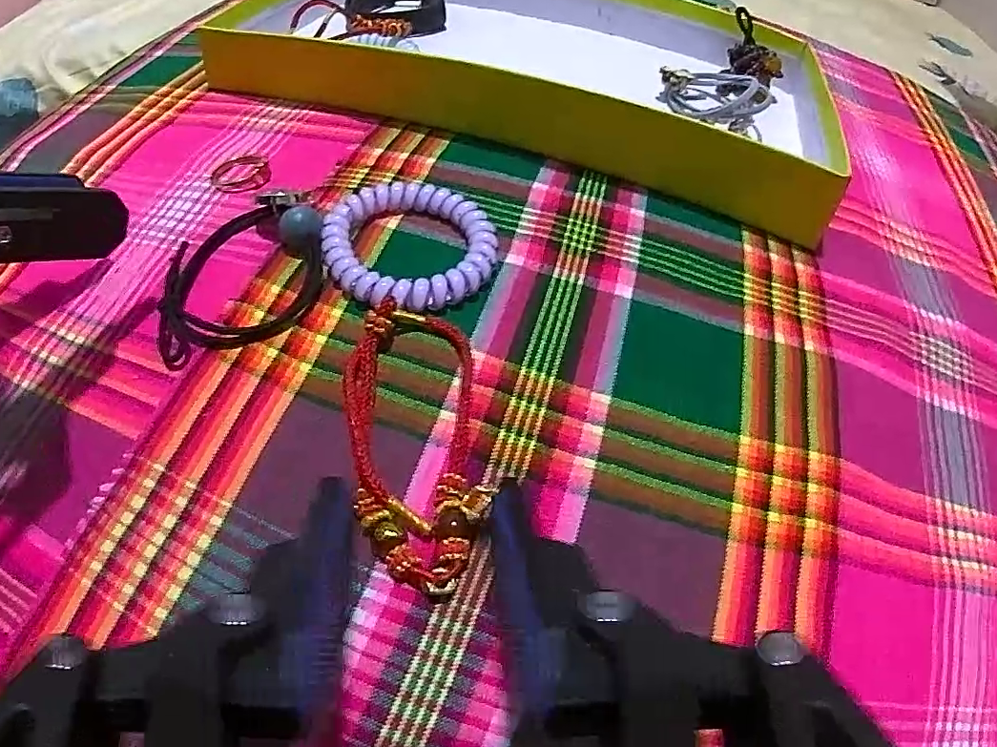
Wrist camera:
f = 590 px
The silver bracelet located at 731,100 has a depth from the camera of 19.6 centimetres.
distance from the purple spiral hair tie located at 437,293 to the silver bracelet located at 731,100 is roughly 15.3 centimetres
